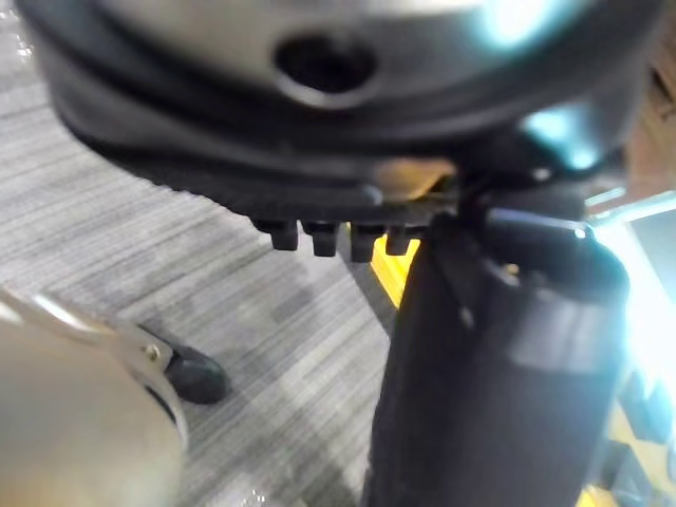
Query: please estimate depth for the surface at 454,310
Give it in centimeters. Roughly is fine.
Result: 5cm
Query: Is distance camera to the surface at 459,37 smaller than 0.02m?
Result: no
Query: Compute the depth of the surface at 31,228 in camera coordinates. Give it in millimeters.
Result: 475mm
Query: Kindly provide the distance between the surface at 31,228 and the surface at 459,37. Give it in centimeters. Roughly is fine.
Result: 67cm
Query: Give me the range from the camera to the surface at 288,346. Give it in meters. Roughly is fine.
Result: 0.62m
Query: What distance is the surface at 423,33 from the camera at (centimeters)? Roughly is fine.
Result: 4cm
